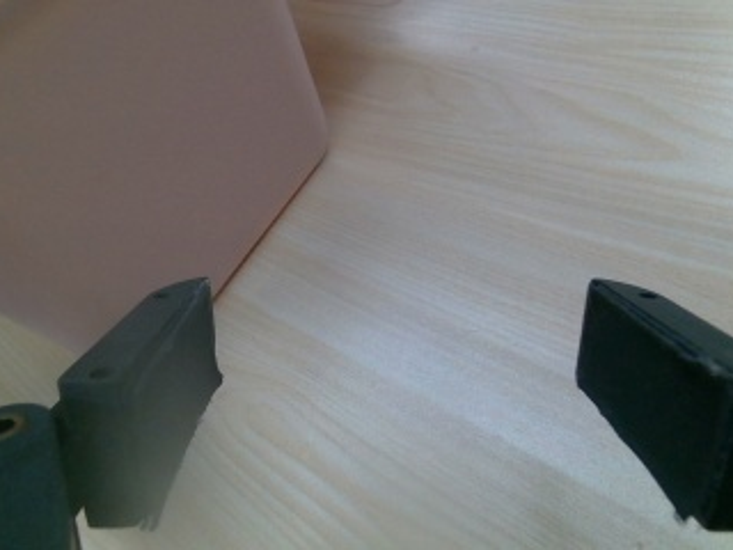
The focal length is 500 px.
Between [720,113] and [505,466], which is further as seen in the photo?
[720,113]

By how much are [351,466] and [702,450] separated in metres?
0.110

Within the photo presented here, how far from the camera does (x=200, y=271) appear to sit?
0.621ft

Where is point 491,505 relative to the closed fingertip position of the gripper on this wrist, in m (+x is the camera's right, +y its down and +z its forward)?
(0.030, 0.060, 0.031)

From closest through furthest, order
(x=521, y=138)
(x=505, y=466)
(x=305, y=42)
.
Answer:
(x=505, y=466)
(x=521, y=138)
(x=305, y=42)

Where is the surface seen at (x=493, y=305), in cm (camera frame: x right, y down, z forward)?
(4.4, 1.1, 17.4)

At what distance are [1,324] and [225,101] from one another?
0.158 metres

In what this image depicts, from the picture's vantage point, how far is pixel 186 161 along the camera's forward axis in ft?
0.541

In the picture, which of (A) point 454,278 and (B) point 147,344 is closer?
(B) point 147,344

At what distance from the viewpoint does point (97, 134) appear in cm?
13.6

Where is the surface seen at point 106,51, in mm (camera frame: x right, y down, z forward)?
(-69, -60, 130)

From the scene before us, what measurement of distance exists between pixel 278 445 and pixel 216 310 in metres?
0.064

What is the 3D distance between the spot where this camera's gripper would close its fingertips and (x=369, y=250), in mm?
87

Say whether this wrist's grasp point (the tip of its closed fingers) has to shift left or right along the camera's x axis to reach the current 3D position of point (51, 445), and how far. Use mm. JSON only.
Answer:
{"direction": "left", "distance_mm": 43}

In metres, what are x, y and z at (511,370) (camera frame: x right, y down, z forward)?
(0.047, 0.031, 0.162)

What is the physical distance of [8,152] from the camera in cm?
11.9

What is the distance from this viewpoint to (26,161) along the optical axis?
12.3 centimetres

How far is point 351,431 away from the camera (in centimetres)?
16.4

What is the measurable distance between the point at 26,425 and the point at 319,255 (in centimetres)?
14.7

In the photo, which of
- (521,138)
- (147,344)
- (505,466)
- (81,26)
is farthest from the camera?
(521,138)

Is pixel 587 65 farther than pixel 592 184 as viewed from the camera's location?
Yes

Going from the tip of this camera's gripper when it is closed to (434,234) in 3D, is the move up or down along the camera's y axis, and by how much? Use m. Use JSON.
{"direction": "up", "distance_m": 0.022}

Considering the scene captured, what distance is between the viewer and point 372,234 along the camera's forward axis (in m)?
0.202

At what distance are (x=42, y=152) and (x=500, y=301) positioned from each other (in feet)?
0.477

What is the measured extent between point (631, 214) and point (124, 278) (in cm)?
17.7

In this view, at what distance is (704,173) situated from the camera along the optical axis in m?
0.181

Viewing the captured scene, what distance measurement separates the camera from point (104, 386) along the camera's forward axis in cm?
6.3
